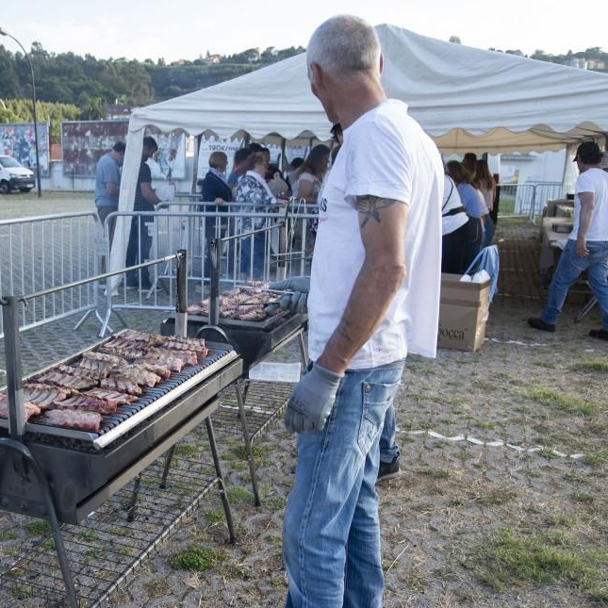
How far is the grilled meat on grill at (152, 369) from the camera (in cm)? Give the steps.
Edges: (137, 362), (169, 377)
Physical span ≈ 16.2 cm
Span in the image = √((169 - 137)² + (377 - 362)²) = 35 px
Focal length ≈ 650 px
Depth = focal length × physical span / span in the image = 650 × 16.2 / 35 = 300.9 cm
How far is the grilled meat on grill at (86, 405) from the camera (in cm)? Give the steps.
Edges: (54, 404), (116, 412)
Physical span ≈ 24.0 cm
Span in the image = √((116 - 54)² + (412 - 404)²) = 63 px
Depth = focal length × physical span / span in the image = 650 × 24.0 / 63 = 247.6 cm
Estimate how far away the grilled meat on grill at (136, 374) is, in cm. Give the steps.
Edges: (122, 366), (156, 384)
Physical span ≈ 16.9 cm
Span in the image = √((156 - 122)² + (384 - 366)²) = 38 px
Depth = focal length × physical span / span in the image = 650 × 16.9 / 38 = 289.1 cm
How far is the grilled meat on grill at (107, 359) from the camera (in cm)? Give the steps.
Edges: (83, 353), (125, 363)
Physical span ≈ 20.8 cm
Span in the image = √((125 - 83)² + (363 - 353)²) = 43 px
Depth = focal length × physical span / span in the image = 650 × 20.8 / 43 = 314.4 cm
